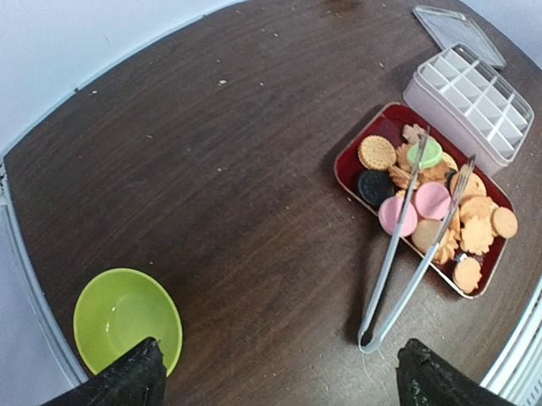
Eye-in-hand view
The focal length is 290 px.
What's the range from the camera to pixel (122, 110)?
Looks like 35 cm.
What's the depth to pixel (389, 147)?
About 33 cm.
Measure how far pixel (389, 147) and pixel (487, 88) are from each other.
Around 22 cm.
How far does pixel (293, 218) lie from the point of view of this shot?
31 cm, roughly.
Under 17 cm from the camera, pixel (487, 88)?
No.
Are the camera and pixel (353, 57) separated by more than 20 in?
No.
